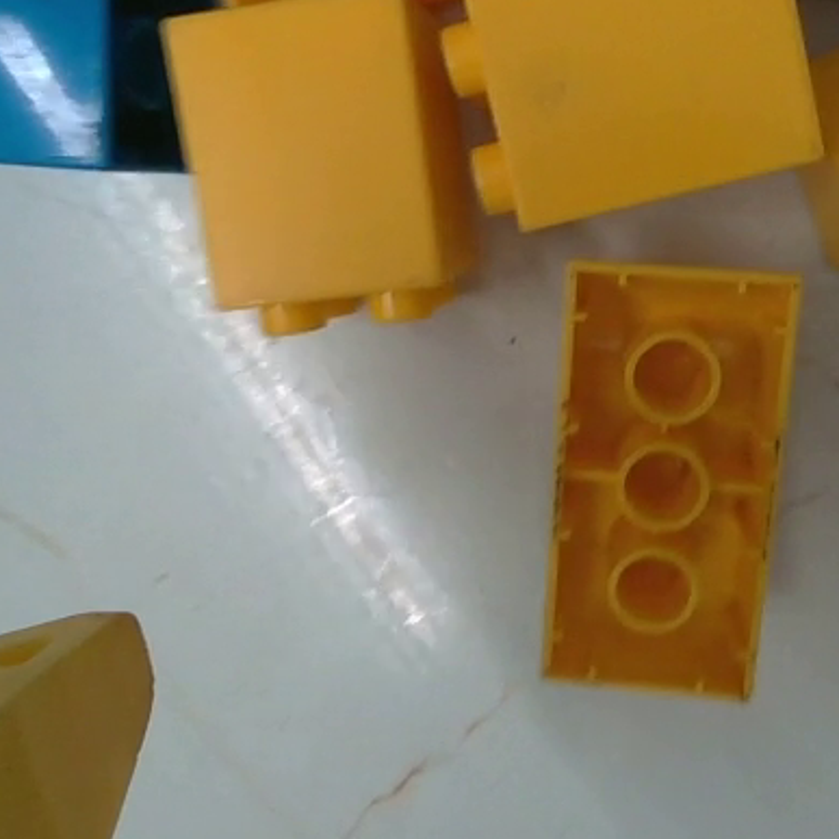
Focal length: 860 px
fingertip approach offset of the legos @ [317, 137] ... 40 millimetres
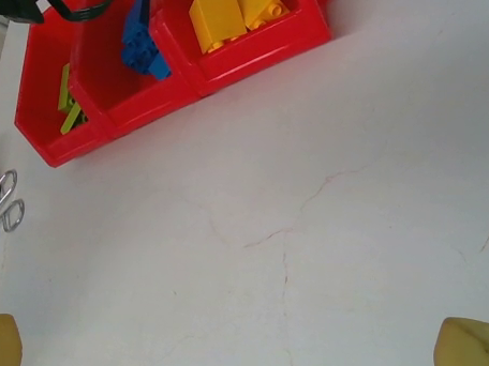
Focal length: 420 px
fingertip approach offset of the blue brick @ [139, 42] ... 350 millimetres
